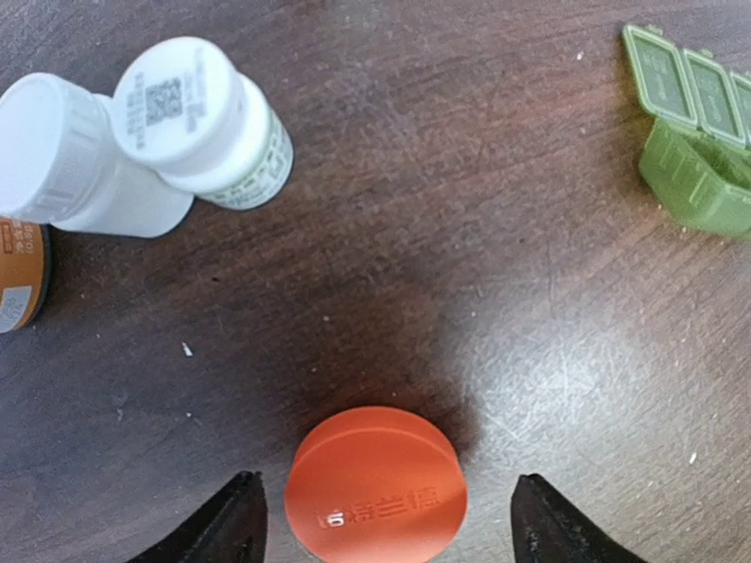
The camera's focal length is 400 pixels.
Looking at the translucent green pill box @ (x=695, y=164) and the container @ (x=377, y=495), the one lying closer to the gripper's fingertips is the container.
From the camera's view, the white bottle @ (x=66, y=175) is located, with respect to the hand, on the left.
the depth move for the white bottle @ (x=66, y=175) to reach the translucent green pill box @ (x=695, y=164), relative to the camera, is farther
